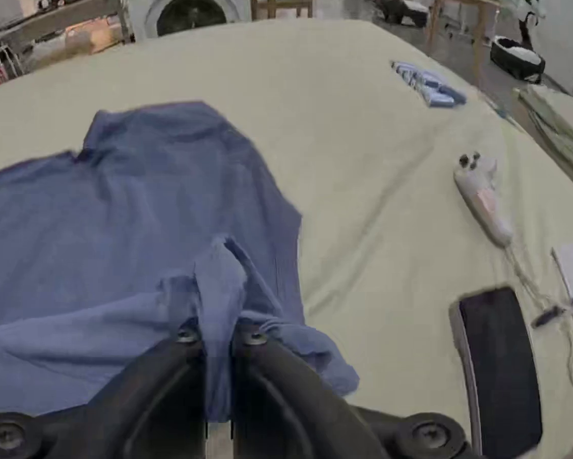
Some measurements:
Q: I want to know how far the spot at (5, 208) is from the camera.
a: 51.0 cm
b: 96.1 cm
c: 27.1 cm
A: c
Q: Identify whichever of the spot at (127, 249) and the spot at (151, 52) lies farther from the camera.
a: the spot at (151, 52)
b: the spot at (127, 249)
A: a
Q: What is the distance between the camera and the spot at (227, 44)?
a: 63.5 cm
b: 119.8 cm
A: a
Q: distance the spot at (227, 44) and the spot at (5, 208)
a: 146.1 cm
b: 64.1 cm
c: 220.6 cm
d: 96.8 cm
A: b
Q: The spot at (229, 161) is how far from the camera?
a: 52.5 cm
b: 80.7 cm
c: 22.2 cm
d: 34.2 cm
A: d
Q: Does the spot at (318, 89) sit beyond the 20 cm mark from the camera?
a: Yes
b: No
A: a
